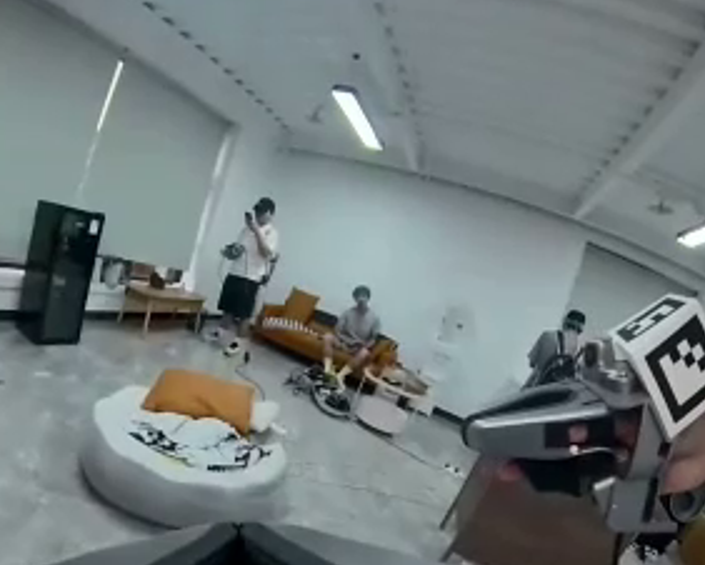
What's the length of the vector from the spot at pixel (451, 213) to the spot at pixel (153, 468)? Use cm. Looks like 430.0 cm.
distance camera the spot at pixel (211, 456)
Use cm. It's roughly 131.8 cm from the lens.
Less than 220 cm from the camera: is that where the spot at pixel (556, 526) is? Yes.
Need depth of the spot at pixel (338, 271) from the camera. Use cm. That's 494.7 cm.
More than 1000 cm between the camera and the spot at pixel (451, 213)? No.
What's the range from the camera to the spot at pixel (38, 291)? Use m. I'd say 2.036 m.
